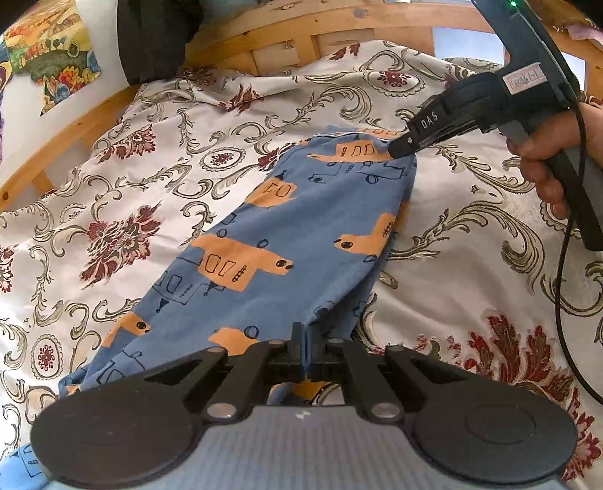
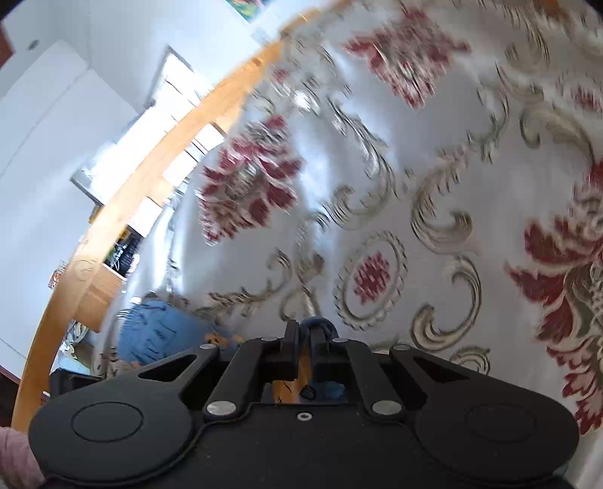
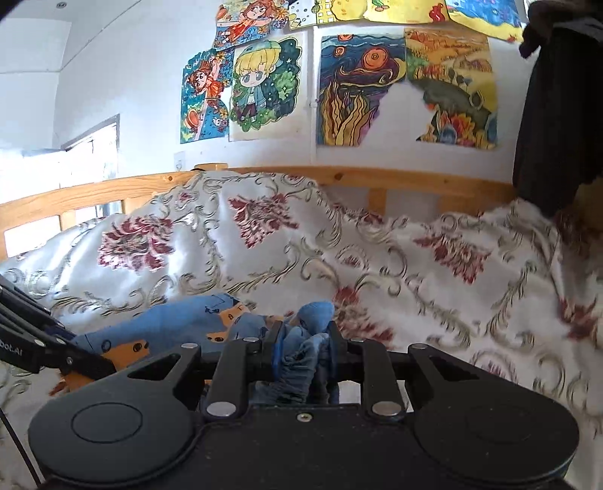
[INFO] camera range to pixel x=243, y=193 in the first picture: 323 millimetres.
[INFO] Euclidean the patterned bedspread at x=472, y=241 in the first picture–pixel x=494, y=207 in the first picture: 50 millimetres.
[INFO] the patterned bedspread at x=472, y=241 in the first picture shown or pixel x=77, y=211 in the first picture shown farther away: Pixel x=77, y=211 in the first picture shown.
